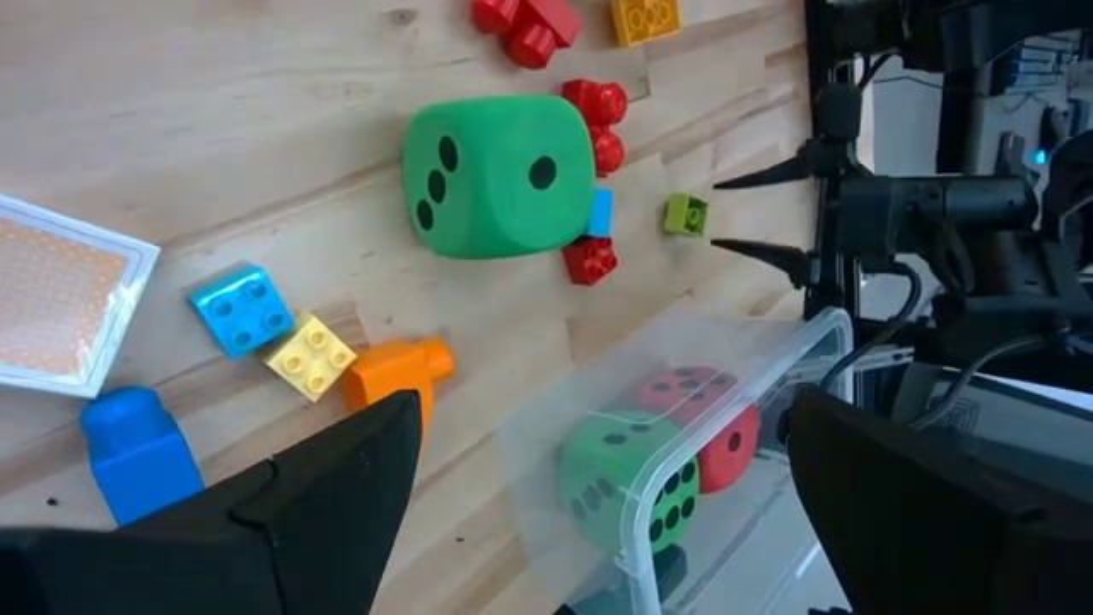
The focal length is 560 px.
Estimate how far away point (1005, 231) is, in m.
0.360
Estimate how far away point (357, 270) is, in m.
0.303
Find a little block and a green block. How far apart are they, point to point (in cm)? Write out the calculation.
Little block: pixel (309, 357), depth ≈ 27.3 cm
Green block: pixel (499, 168), depth ≈ 26.1 cm
Gap in the image plane ≈ 13.1 cm
Depth gap = 27.3 - 26.1 = 1.2 cm
Distance = sqrt(gap in the image plane^2 + depth gap^2) = sqrt(13.1^2 + 1.2^2) = 13.2 cm
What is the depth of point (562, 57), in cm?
37.5
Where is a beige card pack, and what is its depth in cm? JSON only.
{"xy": [74, 265], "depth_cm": 21.0}
